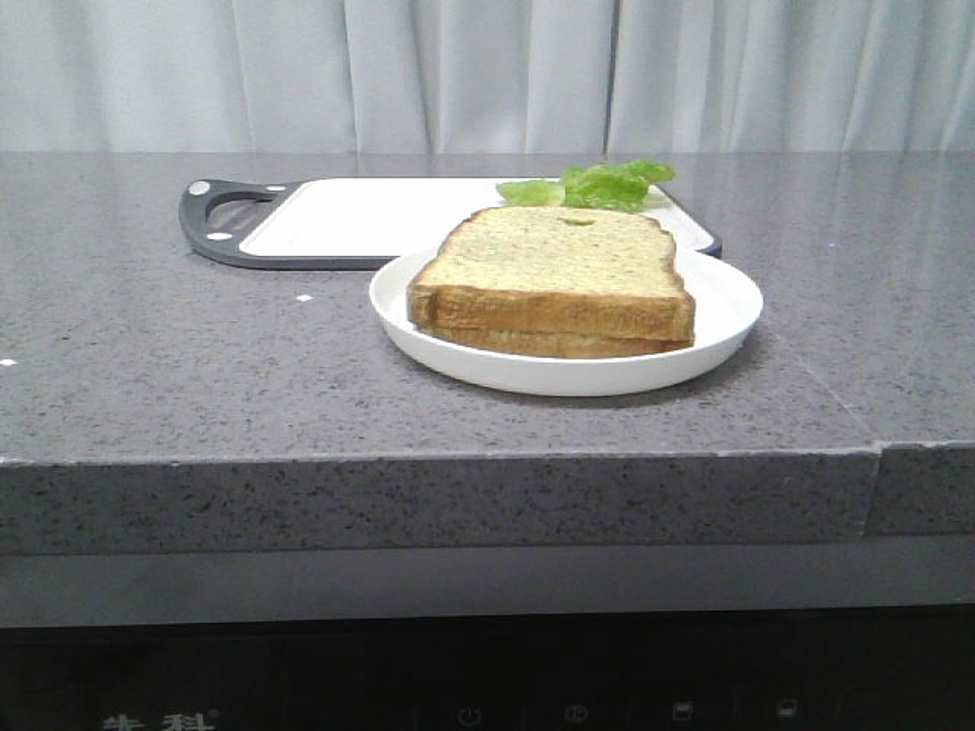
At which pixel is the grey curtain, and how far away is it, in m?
(78, 76), 0.816 m
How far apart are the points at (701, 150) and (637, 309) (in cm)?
64.0
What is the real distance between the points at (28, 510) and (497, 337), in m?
0.18
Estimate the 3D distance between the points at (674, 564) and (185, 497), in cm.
19.1
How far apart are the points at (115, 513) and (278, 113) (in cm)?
65.5
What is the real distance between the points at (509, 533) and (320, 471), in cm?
7.2
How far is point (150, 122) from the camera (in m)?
0.83
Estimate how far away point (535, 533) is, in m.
0.28
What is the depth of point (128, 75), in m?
0.82
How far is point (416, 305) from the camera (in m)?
0.30
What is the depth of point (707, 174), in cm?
87.4
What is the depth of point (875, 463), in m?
0.27
